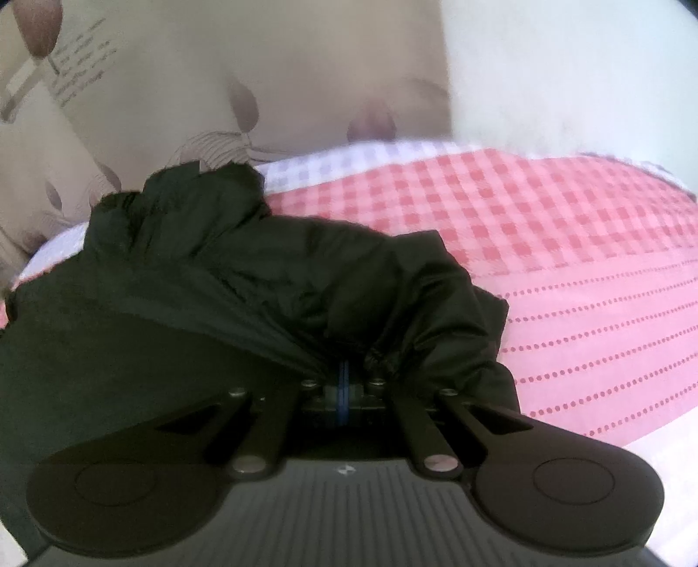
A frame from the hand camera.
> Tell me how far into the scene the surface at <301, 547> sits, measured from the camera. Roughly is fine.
Close to 4 cm.
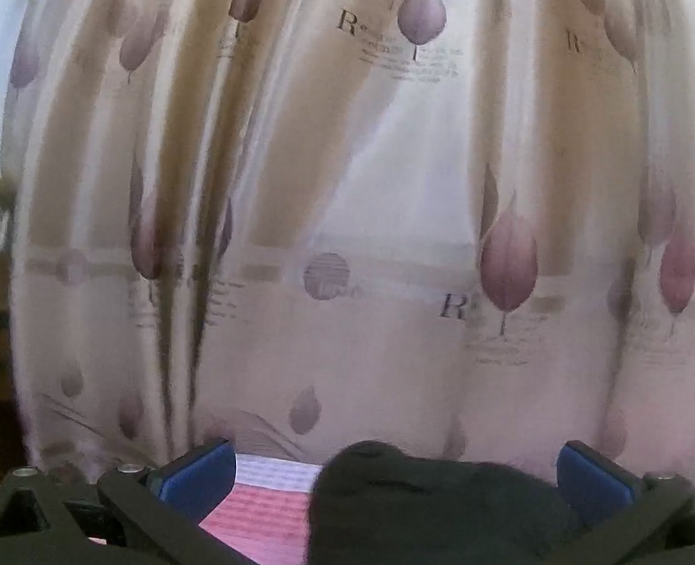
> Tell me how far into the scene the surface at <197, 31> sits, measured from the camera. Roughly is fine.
Close to 84 cm.
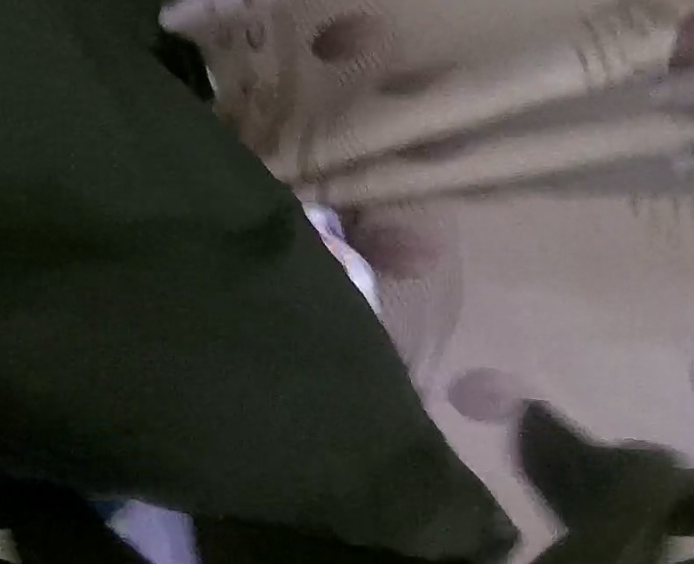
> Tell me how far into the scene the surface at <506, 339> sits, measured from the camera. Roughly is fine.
Close to 61 cm.
